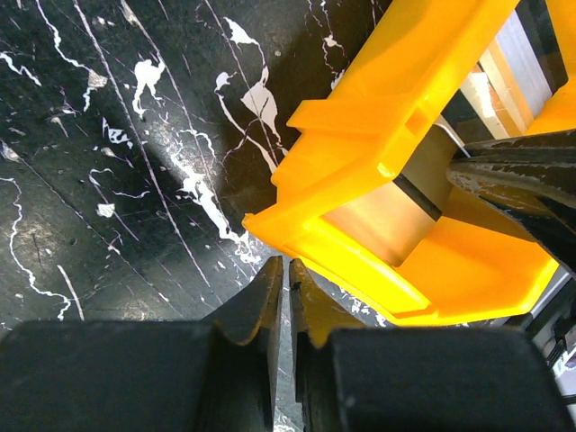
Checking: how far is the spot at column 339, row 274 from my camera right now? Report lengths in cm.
15.8 centimetres
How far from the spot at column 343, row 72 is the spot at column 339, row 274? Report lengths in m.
0.098 metres
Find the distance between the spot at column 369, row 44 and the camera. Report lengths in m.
0.162 metres
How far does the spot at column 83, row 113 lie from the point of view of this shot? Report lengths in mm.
129 millimetres
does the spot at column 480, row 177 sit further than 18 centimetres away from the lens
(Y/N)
N
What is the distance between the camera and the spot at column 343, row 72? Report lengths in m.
0.171 metres
